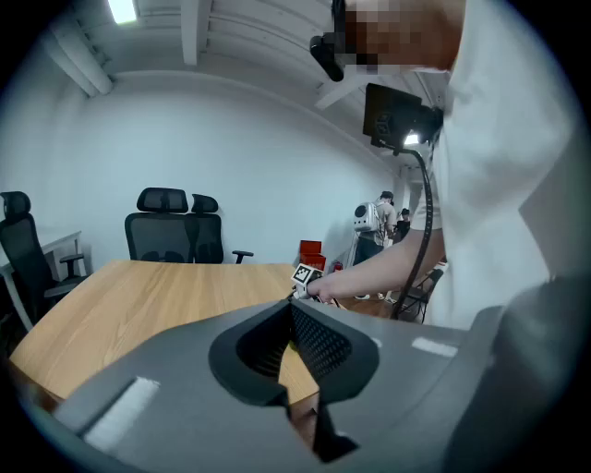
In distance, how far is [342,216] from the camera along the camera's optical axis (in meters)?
1.812

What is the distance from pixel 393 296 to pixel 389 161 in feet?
7.503

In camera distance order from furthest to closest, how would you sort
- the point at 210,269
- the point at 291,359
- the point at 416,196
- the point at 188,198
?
the point at 416,196
the point at 188,198
the point at 210,269
the point at 291,359

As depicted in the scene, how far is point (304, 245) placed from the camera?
1595 millimetres

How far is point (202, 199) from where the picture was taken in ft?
3.008

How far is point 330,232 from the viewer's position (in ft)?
5.790

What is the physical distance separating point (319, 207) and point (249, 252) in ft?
3.090

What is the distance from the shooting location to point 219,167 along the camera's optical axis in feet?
3.359

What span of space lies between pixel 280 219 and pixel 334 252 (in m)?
0.941

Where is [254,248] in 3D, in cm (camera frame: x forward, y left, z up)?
(134.4, 40.6, -12.5)

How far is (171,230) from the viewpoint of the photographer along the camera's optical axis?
2.078ft

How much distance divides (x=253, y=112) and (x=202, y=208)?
0.992 m

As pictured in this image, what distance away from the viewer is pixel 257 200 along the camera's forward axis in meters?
1.255

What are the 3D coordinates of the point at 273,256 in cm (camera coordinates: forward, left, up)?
(146.0, 23.0, -22.3)

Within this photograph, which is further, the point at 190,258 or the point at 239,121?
the point at 239,121

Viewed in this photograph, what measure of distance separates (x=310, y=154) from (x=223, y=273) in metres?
1.426

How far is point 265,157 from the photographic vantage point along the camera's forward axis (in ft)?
3.907

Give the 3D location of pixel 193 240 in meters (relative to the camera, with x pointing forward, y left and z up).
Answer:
(0.726, 0.609, -0.031)

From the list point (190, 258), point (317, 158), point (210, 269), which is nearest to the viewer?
point (210, 269)

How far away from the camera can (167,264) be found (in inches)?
20.73

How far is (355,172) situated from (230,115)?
1.638m

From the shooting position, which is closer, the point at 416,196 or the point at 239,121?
the point at 239,121

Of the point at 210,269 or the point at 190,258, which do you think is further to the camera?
the point at 190,258
